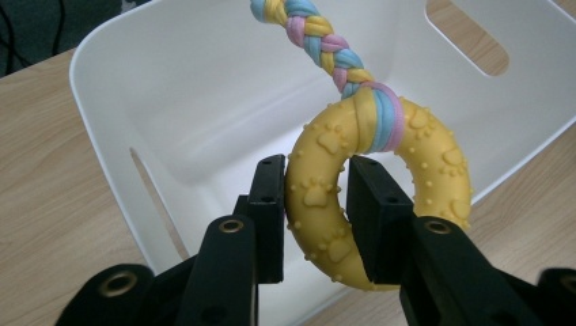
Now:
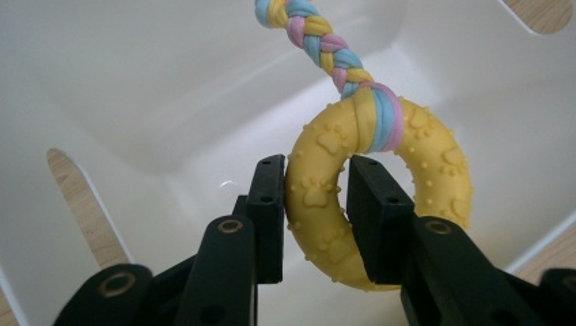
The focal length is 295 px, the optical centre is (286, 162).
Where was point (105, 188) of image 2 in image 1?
[159, 183]
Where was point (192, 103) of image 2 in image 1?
[221, 128]
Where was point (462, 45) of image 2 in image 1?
[438, 84]
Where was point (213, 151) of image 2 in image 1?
[237, 167]
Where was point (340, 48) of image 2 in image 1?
moved
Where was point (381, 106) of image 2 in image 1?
moved
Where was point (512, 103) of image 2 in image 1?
[481, 129]
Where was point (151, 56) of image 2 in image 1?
[198, 88]
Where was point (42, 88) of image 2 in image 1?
[126, 106]
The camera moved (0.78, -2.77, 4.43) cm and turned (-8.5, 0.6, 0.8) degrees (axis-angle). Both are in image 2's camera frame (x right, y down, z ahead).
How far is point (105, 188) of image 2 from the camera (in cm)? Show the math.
Match in image 1: (159, 183)
Lens distortion: small
With the camera's turn undone = (159, 183) rotated by (8.5, -0.6, -0.8) degrees = (155, 141)
Disparity in x = 155 - 105 = 50 px
Pixels from centre = 155 - 286 = -131 px
Depth = (focal length · move right - pixels from centre · move ahead) / disparity = (295 · 0.78 - (-131) · 4.43) / 50 = (230.1 - (-580.33)) / 50 = 810.43 / 50 = 16.2 cm
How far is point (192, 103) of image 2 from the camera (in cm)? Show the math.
Match in image 1: (221, 128)
Lens distortion: small
With the camera's turn undone = (221, 128) rotated by (8.5, -0.6, -0.8) degrees = (215, 83)
Disparity in x = 215 - 192 = 23 px
Pixels from centre = 215 - 286 = -71 px
Depth = (focal length · move right - pixels from centre · move ahead) / disparity = (295 · 0.78 - (-71) · 4.43) / 23 = (230.1 - (-314.53)) / 23 = 544.63 / 23 = 23.7 cm
